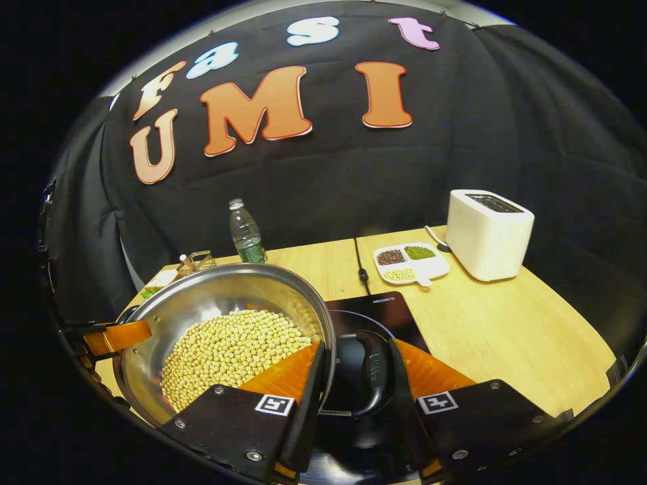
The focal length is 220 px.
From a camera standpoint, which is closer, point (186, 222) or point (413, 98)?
point (413, 98)

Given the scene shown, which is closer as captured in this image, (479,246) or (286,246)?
(479,246)

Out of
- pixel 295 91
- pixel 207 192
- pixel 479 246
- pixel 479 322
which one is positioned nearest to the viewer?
pixel 479 322

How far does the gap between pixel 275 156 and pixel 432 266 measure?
0.60 m

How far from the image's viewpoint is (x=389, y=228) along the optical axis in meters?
0.79

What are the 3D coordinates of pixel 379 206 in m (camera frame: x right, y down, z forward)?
(0.200, -0.149, 0.748)

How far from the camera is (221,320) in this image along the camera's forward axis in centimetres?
25.2

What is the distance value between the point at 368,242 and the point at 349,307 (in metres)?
0.36

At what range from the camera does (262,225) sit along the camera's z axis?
2.553 feet

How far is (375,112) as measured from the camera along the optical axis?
0.58 meters

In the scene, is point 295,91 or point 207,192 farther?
point 207,192

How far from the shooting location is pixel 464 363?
0.21m

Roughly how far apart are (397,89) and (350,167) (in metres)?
0.38

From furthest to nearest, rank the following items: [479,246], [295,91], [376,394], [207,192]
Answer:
[207,192]
[295,91]
[479,246]
[376,394]

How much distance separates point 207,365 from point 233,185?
2.204 feet

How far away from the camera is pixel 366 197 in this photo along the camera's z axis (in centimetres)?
73.0

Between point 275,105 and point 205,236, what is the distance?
24.34 inches

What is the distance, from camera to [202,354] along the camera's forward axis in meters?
0.19

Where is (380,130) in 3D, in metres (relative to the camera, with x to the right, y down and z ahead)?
(0.175, -0.428, 0.609)

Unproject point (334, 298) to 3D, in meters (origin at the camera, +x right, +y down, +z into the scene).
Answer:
(0.021, 0.132, 0.436)

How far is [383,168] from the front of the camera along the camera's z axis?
2.220 feet

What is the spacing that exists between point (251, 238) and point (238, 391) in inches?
17.52

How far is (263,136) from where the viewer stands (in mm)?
612
